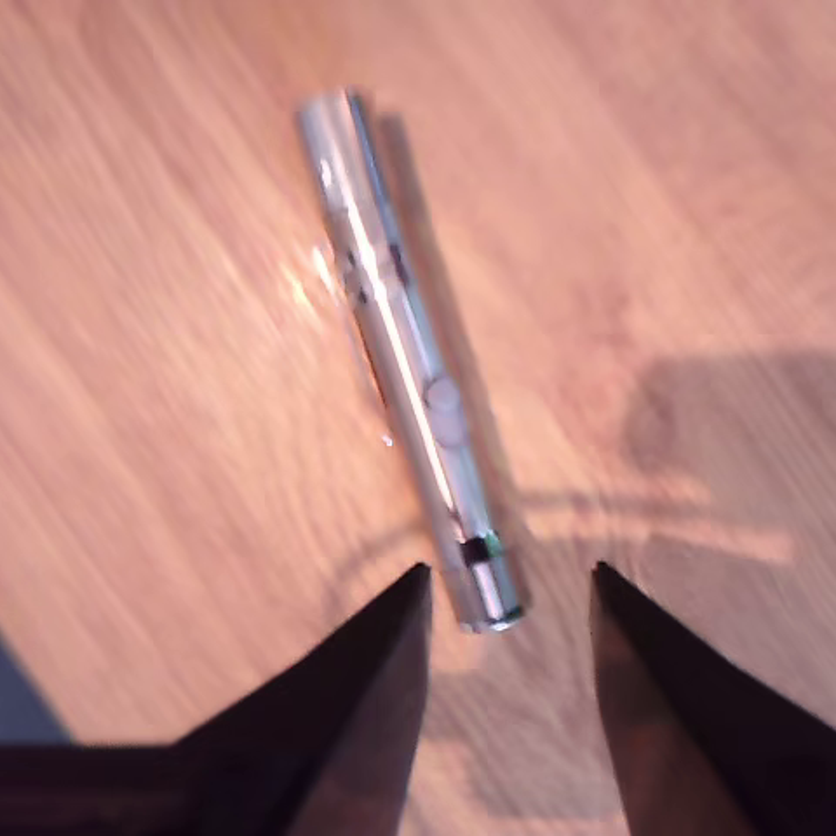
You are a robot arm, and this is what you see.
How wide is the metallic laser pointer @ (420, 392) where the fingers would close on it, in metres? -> 0.014 metres or so.
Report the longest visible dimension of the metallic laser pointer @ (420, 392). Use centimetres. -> I'd put the metallic laser pointer @ (420, 392) at 11.4 centimetres.
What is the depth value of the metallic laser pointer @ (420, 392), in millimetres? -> The depth is 162 millimetres.
